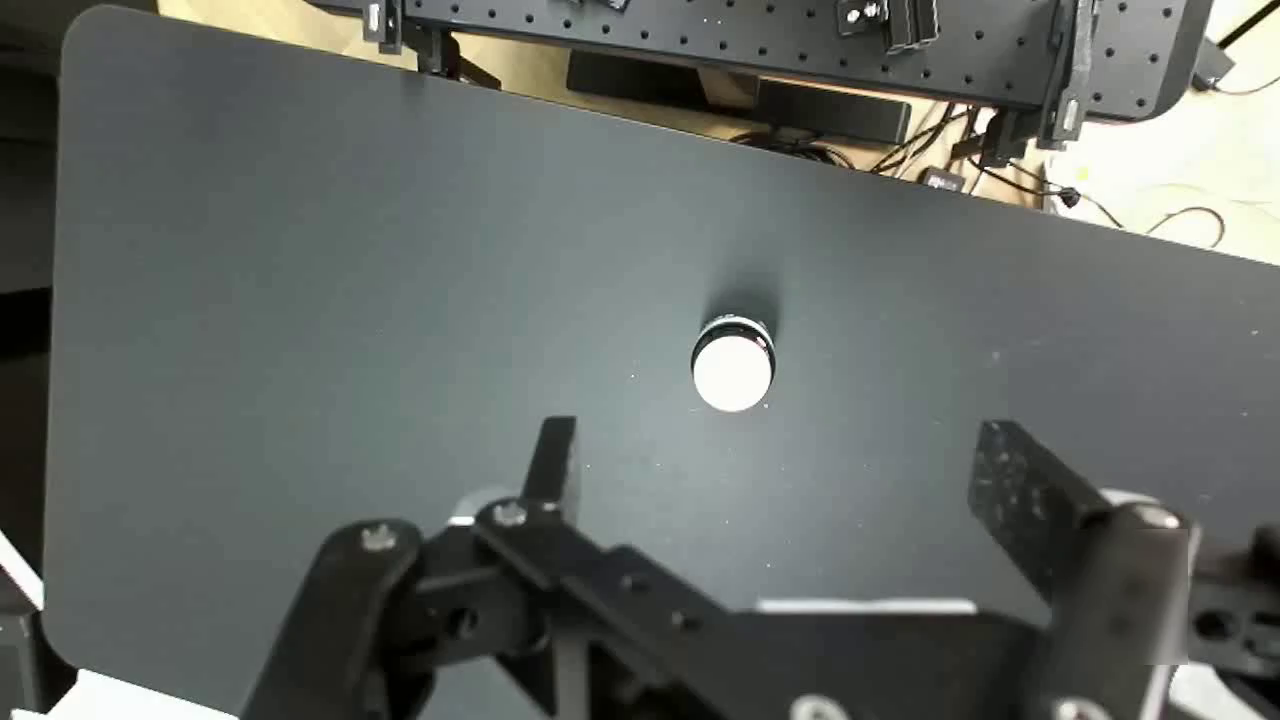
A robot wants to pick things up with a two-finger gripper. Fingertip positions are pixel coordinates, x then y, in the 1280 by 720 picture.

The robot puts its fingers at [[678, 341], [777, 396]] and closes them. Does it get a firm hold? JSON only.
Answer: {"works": true}

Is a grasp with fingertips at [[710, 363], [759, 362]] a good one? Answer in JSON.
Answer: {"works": false, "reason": "too_narrow"}

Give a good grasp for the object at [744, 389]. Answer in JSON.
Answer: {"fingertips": [[684, 360], [787, 365]]}

